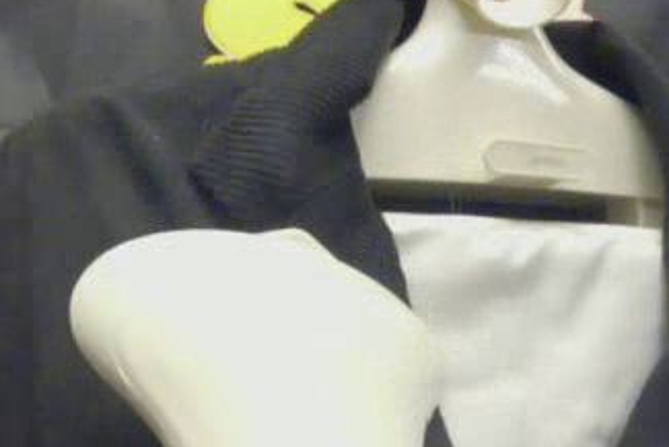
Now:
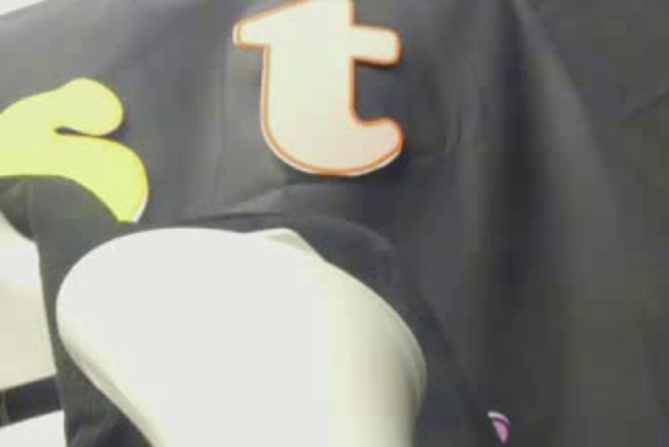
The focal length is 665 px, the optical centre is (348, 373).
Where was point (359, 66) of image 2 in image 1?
hidden
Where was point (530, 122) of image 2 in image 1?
out of view
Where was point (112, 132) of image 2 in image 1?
hidden
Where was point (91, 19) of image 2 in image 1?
out of view
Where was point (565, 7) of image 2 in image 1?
out of view
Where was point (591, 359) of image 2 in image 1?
out of view
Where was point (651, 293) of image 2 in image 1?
out of view
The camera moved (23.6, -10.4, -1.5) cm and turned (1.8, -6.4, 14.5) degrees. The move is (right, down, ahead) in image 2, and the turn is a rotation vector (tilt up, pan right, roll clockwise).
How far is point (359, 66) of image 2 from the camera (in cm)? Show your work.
Same point in image 1: hidden, so can't triangulate
Depth: about 74.1 cm
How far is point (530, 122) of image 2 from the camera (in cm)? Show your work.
Same point in image 1: out of view, so can't triangulate
Depth: about 77.8 cm
